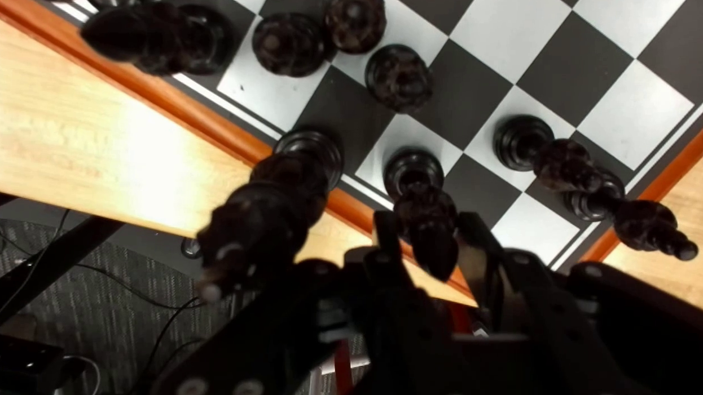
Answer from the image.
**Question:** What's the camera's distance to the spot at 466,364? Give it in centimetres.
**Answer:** 7.6

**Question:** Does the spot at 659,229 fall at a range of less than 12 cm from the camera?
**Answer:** no

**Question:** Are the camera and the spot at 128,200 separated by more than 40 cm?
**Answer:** no

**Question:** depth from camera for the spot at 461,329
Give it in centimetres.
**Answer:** 107.9

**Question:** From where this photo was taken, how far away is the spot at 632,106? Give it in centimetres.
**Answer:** 20.3

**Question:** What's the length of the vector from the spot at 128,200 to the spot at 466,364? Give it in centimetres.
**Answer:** 22.5

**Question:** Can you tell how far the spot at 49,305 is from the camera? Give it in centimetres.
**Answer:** 140.9

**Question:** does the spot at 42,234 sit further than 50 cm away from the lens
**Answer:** yes

